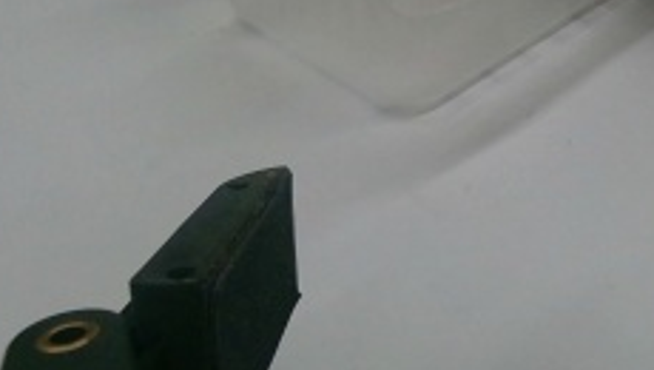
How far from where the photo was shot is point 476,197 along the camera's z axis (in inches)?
8.61

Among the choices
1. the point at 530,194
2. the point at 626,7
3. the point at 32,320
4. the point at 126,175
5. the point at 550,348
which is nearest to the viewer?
the point at 550,348

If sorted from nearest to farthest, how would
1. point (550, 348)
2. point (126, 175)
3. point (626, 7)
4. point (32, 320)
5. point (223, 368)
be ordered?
point (223, 368), point (550, 348), point (32, 320), point (126, 175), point (626, 7)

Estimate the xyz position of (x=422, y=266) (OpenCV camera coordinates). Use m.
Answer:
(0.031, 0.026, 0.198)

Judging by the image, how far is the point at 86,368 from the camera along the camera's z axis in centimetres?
6.5

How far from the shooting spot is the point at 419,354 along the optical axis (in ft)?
0.578

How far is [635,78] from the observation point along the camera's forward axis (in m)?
0.266

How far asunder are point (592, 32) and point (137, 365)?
0.953ft

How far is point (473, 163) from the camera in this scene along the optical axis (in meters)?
0.232

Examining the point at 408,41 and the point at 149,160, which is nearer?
the point at 408,41

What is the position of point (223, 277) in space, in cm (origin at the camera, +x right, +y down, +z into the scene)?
(-1.1, 1.1, 7.3)

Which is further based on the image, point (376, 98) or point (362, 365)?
point (376, 98)

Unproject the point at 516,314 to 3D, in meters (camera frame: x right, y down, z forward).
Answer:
(0.058, 0.040, 0.182)

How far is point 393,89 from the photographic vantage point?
244mm

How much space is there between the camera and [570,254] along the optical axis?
19.7cm

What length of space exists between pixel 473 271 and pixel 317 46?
0.121 meters

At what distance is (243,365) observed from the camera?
0.263 feet

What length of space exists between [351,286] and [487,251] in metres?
0.047

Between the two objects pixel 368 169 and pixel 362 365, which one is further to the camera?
pixel 368 169

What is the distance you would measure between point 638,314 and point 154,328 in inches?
6.20

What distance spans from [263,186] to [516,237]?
0.133 m

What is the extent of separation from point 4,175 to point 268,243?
0.188 meters

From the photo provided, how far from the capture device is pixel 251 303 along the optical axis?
0.083 metres
